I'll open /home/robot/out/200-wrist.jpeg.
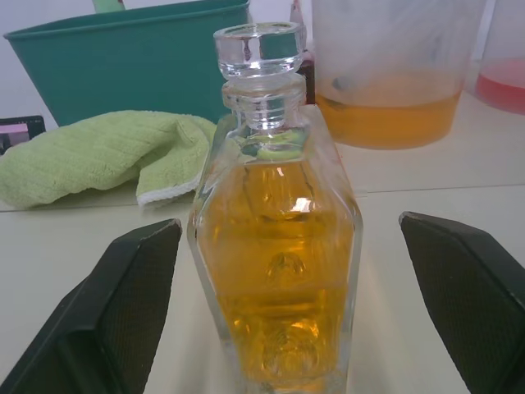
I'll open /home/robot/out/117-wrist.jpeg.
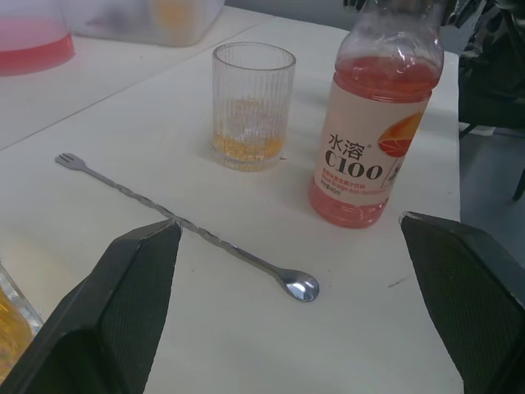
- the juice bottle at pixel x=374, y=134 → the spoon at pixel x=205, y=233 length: 13.5 centimeters
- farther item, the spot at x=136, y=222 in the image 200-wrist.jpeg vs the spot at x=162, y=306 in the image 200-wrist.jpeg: The spot at x=136, y=222 in the image 200-wrist.jpeg
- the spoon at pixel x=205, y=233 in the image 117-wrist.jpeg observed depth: 23.7 centimeters
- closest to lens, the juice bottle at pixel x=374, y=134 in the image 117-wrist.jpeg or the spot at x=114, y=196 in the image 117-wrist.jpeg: The juice bottle at pixel x=374, y=134 in the image 117-wrist.jpeg
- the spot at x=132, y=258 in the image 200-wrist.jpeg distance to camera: 6.8 centimeters
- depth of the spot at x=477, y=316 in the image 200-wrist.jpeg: 6.6 centimeters
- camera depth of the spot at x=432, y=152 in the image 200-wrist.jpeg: 33.4 centimeters
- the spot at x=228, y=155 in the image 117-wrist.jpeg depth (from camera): 29.3 centimeters
